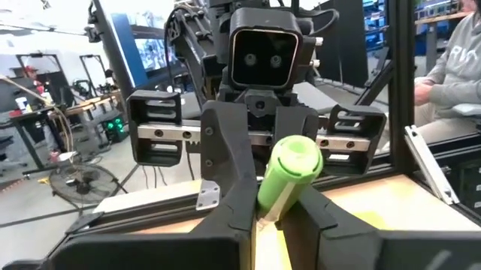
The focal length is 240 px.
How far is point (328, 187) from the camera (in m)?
0.503
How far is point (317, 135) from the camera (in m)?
0.182
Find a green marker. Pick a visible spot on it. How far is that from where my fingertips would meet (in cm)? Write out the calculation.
Where the fingertips would meet: pixel (264, 179), depth: about 11.0 cm
Green marker: pixel (296, 163), depth: about 6.3 cm
Forward = object depth - fingertip depth = 6.3 - 11.0 = -4.7 cm
Right of the fingertips: about 0.4 cm
Down from the fingertips: about -1.2 cm
Straight-line distance = sqrt(forward^2 + right^2 + down^2) = sqrt((-4.7)^2 + 0.4^2 + (-1.2)^2) = 4.9 cm
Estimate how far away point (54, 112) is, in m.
3.591
